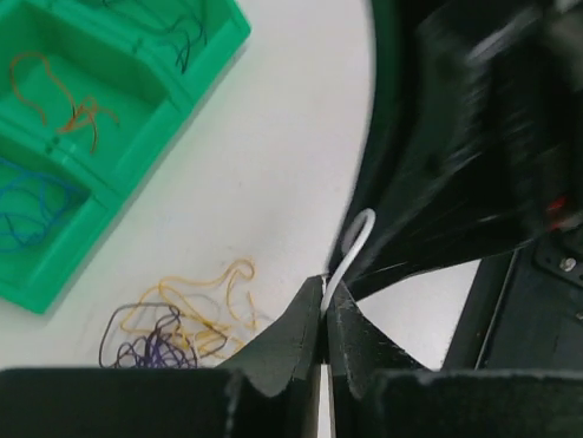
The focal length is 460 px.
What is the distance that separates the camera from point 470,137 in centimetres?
12.8

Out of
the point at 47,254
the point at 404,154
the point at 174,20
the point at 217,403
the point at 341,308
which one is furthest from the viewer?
the point at 174,20

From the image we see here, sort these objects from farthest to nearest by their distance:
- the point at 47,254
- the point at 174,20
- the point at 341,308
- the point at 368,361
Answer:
the point at 174,20, the point at 47,254, the point at 341,308, the point at 368,361

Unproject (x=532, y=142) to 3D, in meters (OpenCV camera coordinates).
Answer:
(0.069, -0.022, 0.128)

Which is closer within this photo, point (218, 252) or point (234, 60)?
point (218, 252)

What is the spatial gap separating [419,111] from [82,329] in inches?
14.78

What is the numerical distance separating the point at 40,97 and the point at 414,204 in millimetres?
466

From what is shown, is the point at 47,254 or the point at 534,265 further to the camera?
the point at 534,265

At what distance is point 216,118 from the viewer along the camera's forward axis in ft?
1.675

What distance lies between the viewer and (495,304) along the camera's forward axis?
45.6 cm

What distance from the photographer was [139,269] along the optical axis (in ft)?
1.450

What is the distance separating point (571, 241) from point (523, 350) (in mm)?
134

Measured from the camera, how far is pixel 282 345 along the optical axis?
3.53 inches

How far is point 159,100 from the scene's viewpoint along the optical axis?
1.579ft

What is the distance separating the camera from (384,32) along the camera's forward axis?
146 millimetres

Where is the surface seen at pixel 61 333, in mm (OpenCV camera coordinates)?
(-200, 100, 416)

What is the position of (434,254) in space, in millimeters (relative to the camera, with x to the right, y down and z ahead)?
(57, 14, 179)

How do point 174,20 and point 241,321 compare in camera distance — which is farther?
point 174,20

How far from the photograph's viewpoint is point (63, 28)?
0.458 meters

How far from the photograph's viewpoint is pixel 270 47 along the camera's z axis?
0.552 m

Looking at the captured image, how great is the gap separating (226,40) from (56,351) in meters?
0.345

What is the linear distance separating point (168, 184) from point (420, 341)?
11.57 inches

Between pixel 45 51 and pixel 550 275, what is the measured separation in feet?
1.886
